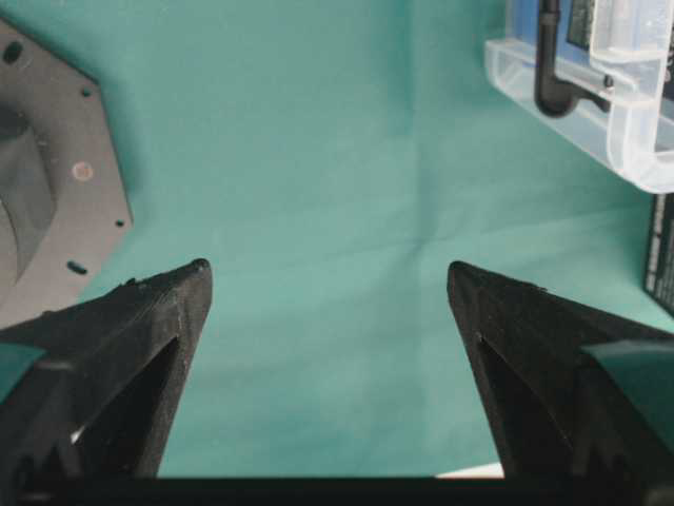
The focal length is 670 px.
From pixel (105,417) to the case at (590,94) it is 257 mm.
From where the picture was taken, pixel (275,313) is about 470 mm away.
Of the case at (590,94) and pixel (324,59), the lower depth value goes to the case at (590,94).
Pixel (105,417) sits 131 mm from the camera.
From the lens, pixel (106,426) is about 130 mm away.
